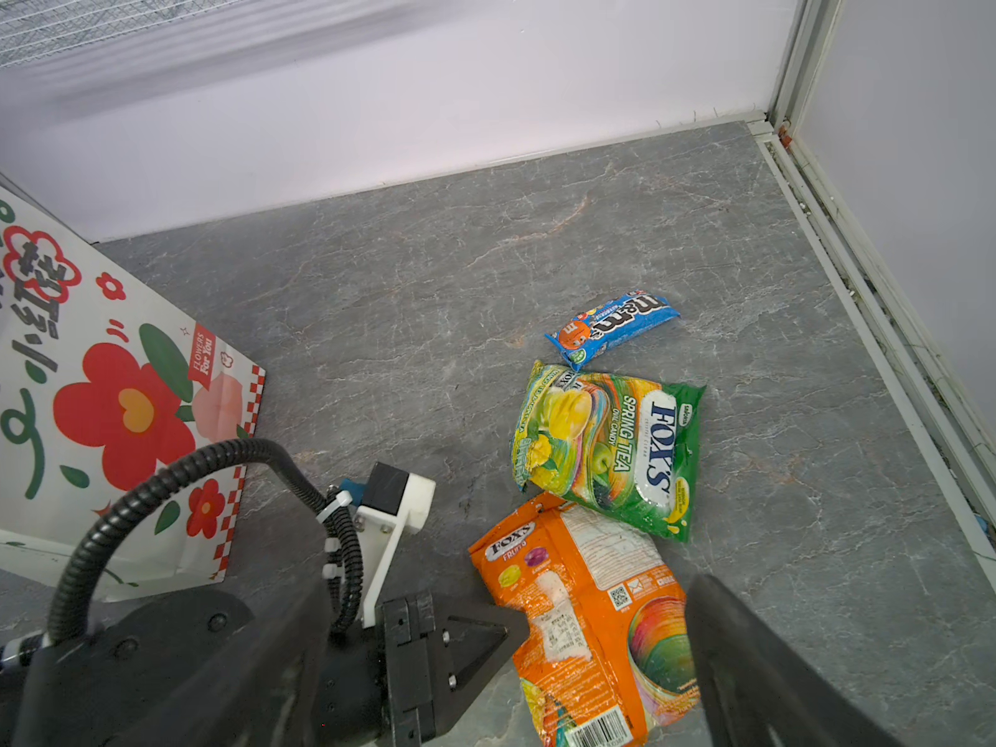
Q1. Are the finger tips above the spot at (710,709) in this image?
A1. yes

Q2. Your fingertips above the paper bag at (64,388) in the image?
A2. no

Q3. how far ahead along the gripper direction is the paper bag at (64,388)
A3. 0.180 metres

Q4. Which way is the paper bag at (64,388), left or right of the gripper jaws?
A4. left

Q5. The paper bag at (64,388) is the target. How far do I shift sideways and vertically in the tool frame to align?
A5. left: 0.289 metres / down: 0.052 metres

